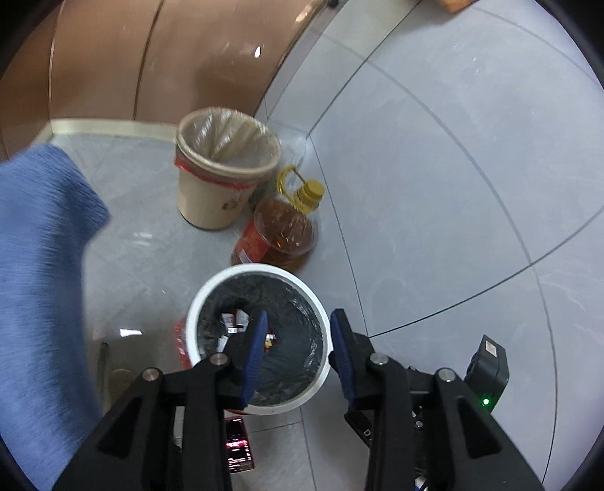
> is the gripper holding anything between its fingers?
No, the fingers are open with nothing gripped.
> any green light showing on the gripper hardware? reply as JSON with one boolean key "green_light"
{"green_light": true}
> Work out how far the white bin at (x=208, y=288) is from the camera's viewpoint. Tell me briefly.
Somewhere near 32.9cm.
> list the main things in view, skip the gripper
two lined bins, bottle with yellow cap, blue cloth, small dark shiny item
